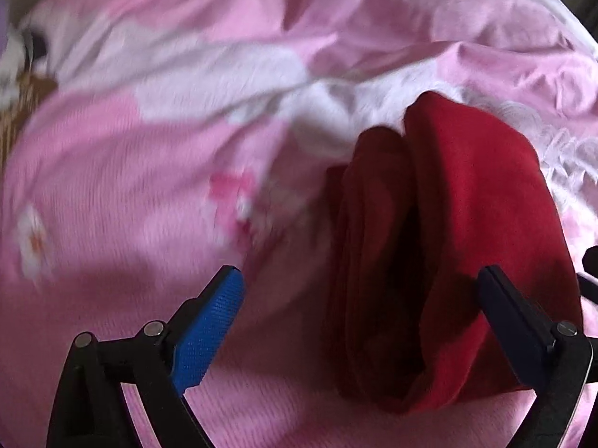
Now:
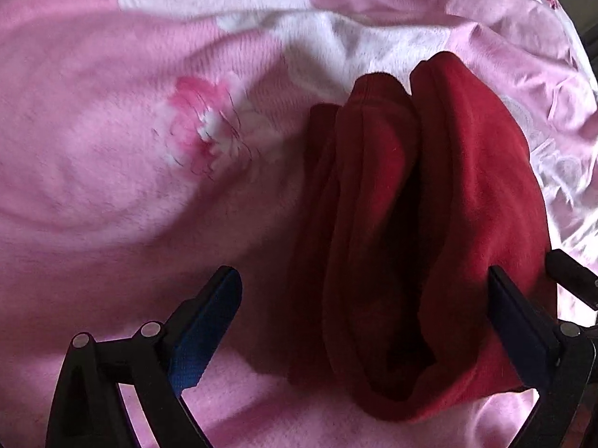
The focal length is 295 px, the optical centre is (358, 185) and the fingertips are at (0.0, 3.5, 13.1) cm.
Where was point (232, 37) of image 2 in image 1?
[245, 128]
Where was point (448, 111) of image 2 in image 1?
[433, 150]
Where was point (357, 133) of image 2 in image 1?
[358, 190]
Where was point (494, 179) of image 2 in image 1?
[487, 201]
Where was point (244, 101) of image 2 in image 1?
[268, 182]
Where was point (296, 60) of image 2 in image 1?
[304, 133]
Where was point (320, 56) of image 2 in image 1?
[324, 123]
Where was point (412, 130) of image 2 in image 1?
[406, 174]
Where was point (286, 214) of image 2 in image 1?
[321, 264]
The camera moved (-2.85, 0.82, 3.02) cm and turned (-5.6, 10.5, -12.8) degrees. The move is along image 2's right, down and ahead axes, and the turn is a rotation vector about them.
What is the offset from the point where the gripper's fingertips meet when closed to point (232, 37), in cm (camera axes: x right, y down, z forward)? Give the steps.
Same point in image 1: (245, 128)
Lens distortion: too large to triangulate
Estimated depth ≈ 15.1 cm
Right of the camera ≈ -7.7 cm
Down from the camera ≈ -9.1 cm
Offset = (right, down, depth) - fingertips = (-7.7, -9.1, 15.1) - (0.0, 3.5, 13.1) = (-7.7, -12.6, 2.0) cm
Is that point where the fingertips would close? no
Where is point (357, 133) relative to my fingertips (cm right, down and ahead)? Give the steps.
Same point in image 1: (358, 190)
Lens distortion: small
With the camera's turn undone = (358, 190) rotated by (5.6, -10.5, 12.8) degrees = (306, 155)
Disparity in x = 306 - 357 = -51 px
Pixels from centre = 306 - 358 = -52 px
Depth = (focal length × move right - pixels from centre × move ahead) / disparity = (295 × (-2.85) - (-52) × 3.02) / (-51) = (-840.75 - (-157.04)) / (-51) = -683.71 / (-51) = 13.4 cm
Right of the camera = (x - centre x) × depth / focal length = (357 - 358) × 13.4 / 295 = 0.0 cm
Down from the camera = (y - centre y) × depth / focal length = (133 - 185) × 13.4 / 295 = -2.4 cm
Offset = (right, down, depth) - fingertips = (0.0, -2.4, 13.4) - (0.0, 3.5, 13.1) = (0.0, -5.9, 0.3) cm
Is that point where the fingertips would close? no
